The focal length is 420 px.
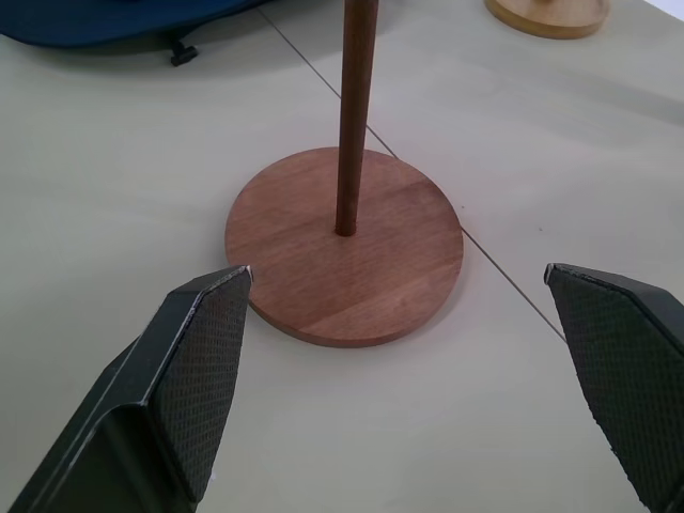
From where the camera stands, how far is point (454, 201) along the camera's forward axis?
0.906ft

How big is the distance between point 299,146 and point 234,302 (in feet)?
0.714

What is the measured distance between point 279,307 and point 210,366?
140 millimetres

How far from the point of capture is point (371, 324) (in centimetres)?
21.5

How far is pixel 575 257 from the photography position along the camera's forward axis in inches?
10.20

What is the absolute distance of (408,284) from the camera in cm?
22.9

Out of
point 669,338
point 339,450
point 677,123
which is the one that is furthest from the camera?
point 677,123

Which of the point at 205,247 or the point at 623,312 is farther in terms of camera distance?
the point at 205,247

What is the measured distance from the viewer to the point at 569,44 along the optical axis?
398 mm

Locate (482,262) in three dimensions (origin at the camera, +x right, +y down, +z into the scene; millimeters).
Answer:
(87, 4, 250)

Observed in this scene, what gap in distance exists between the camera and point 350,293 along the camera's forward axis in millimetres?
223

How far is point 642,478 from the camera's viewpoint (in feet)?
0.227

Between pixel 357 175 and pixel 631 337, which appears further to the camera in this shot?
pixel 357 175

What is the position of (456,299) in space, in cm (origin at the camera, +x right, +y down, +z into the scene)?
(6.7, 2.4, 23.5)

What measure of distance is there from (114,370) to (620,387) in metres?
0.085

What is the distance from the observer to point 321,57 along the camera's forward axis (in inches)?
13.82

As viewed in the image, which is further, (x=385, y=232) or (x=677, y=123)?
(x=677, y=123)

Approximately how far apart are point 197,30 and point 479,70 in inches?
9.67

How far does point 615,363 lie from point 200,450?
75 millimetres

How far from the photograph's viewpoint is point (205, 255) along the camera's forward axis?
23.6 cm

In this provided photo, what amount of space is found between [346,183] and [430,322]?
0.086 metres

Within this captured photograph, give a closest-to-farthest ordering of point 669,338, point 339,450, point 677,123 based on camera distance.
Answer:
point 669,338 → point 339,450 → point 677,123

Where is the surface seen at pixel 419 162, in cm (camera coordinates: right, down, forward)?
(5.8, -6.5, 29.4)
